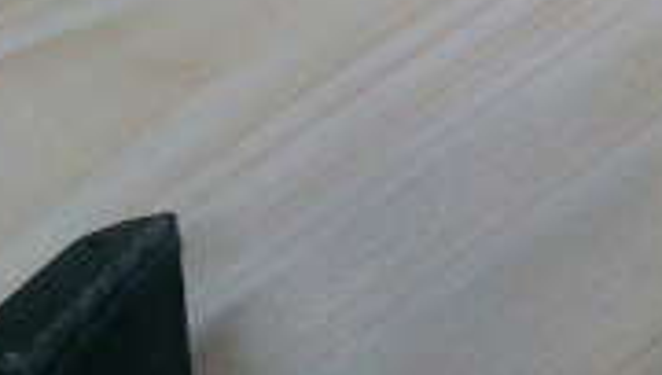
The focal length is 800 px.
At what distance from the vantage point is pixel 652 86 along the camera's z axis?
0.122 metres

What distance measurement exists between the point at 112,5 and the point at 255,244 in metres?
0.053

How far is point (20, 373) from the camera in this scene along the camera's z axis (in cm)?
6.4

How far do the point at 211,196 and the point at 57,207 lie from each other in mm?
23

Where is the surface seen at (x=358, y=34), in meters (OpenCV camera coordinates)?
(0.005, -0.025, 0.134)

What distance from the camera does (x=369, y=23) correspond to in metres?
0.135

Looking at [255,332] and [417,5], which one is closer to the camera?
[255,332]

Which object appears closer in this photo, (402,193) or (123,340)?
(123,340)

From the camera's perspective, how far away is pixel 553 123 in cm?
12.1

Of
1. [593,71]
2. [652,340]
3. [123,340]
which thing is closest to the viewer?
[123,340]

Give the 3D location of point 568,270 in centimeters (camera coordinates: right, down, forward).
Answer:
(3.4, 1.2, 10.9)

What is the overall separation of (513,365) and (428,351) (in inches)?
0.45

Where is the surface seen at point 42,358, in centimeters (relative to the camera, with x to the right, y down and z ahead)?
(-2.3, 1.4, 6.6)

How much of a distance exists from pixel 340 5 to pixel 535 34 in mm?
33

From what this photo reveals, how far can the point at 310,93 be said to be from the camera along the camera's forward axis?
0.423 feet

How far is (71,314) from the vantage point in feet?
0.236

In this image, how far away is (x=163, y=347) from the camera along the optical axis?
86mm

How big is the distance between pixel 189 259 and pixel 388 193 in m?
0.030

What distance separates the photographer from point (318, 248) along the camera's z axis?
116mm

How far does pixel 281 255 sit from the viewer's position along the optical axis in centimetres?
11.6

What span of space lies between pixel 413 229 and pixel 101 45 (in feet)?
0.204

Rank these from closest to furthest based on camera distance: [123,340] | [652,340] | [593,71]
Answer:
1. [123,340]
2. [652,340]
3. [593,71]

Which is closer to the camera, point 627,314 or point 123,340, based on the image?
point 123,340
